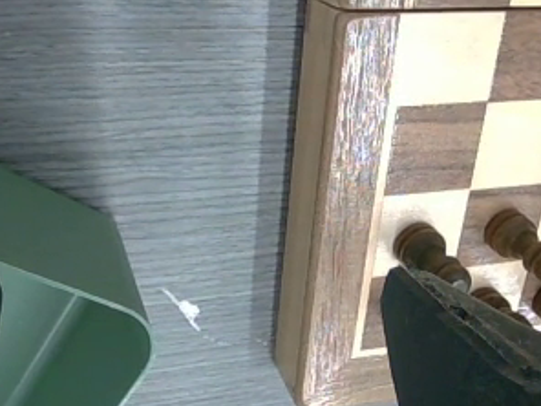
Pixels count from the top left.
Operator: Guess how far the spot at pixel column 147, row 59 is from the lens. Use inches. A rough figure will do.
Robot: 8 inches.
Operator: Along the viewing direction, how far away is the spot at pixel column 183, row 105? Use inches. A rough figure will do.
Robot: 9 inches.
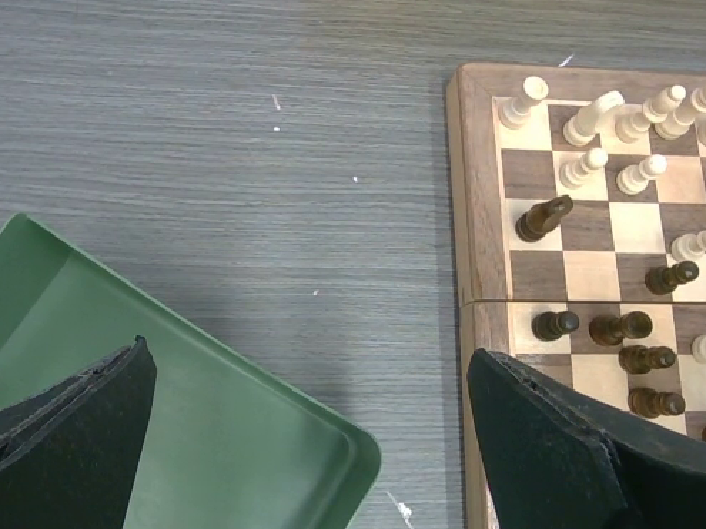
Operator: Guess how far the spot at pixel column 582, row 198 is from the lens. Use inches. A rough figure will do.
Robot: 13 inches.
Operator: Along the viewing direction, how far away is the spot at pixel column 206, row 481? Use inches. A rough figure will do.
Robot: 11 inches.
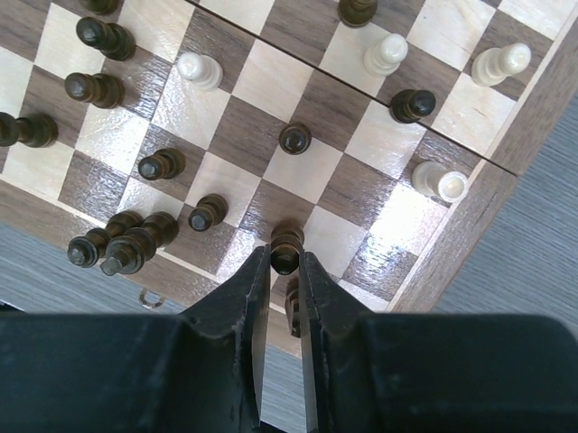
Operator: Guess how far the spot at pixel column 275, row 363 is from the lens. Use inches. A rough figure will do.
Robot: 9 inches.
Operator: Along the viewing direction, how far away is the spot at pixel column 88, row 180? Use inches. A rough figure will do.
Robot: 7 inches.
